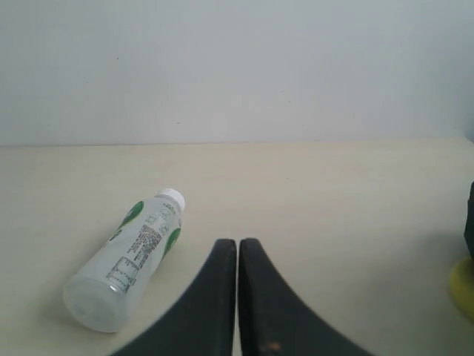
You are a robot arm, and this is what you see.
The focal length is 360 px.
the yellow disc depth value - 14.1 inches
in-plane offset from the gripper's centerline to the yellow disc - right by 8.7 inches; down by 6.2 inches
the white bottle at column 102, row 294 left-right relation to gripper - left
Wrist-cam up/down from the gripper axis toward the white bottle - down
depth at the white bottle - 12.0 inches
